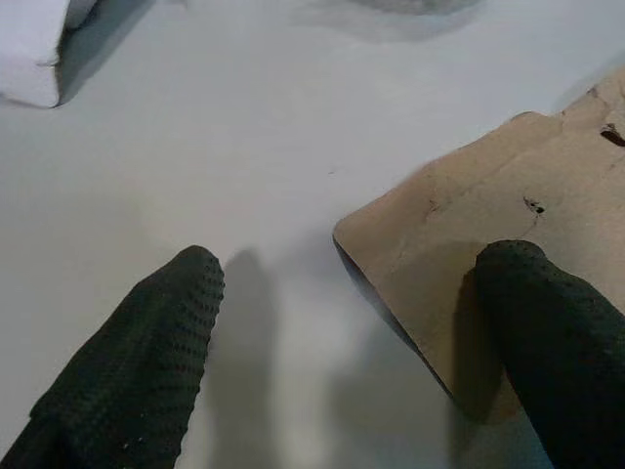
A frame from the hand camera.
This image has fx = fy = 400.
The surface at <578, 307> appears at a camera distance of 6.4 centimeters.
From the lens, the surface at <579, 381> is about 6.1 centimeters away.
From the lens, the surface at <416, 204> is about 12.1 centimeters away.
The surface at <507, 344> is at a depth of 8.1 centimeters.
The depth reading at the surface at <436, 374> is 9.7 centimeters.
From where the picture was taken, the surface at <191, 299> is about 7.8 centimeters away.
